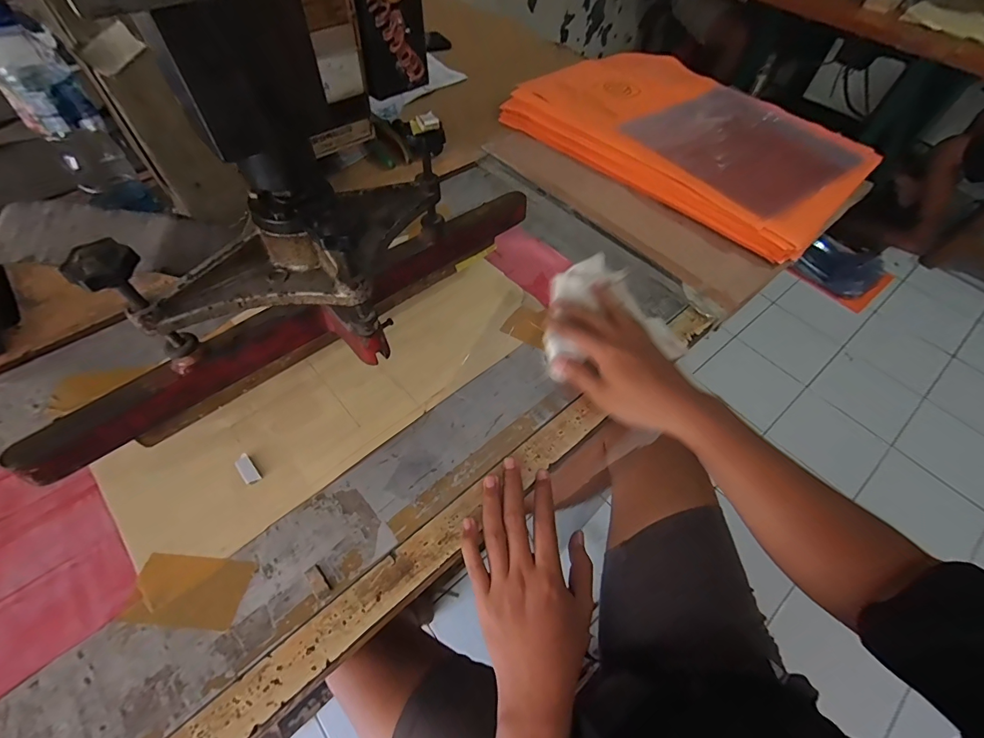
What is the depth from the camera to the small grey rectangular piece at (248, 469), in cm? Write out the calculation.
Edge pixels: (239, 456), (256, 482)
Real span across the line of sight ≈ 2.7 cm
Span in the image = √((256 − 239)² + (482 − 456)²) = 31 px
Focal length ≈ 420 px
Distance = focal length × real span ÷ span in the image = 420 × 2.7 ÷ 31 = 36.6 cm
